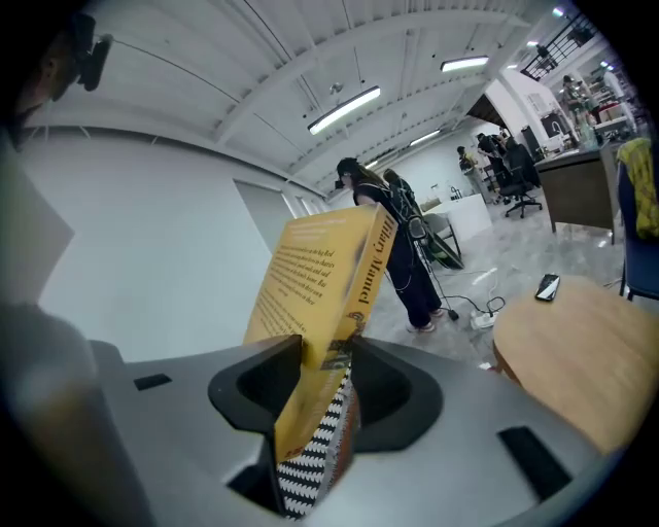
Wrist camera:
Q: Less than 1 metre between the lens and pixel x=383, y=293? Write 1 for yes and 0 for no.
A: 0
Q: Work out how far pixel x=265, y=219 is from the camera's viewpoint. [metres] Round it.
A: 2.28 metres
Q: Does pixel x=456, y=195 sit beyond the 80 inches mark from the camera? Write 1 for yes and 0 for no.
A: 1
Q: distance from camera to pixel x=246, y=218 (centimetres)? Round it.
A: 165 centimetres
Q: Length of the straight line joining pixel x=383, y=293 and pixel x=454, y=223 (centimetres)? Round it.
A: 166 centimetres
